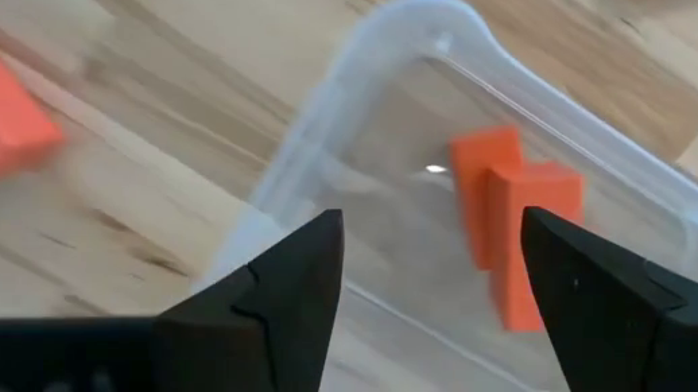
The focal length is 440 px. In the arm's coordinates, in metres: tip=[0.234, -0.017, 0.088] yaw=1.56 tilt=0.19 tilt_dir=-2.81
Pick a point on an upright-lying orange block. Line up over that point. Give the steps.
Upright-lying orange block: at (8, 135)
Spot straight below the gripper: (433, 151)
Offset right in the image ≈ -0.177 m
Offset up in the image ≈ 0.010 m
Image right, in the arm's axes = (cos(yaw), sin(yaw)) = (cos(1.56), sin(1.56)) = (0.011, 1.000)
Image up, in the arm's axes = (-sin(yaw), cos(yaw)) = (-1.000, 0.011)
Move = offset right × image right + offset up × image up = -0.177 × (0.011, 1.000) + 0.010 × (-1.000, 0.011) = (-0.012, -0.177) m
Goal = tip + move = (0.234, -0.017) + (-0.012, -0.177) = (0.222, -0.194) m
Length of the move = √((-0.012)² + (-0.177)²) = 0.177 m
Lined up already (within 0.02 m)? 0.177 ≥ 0.02, so no
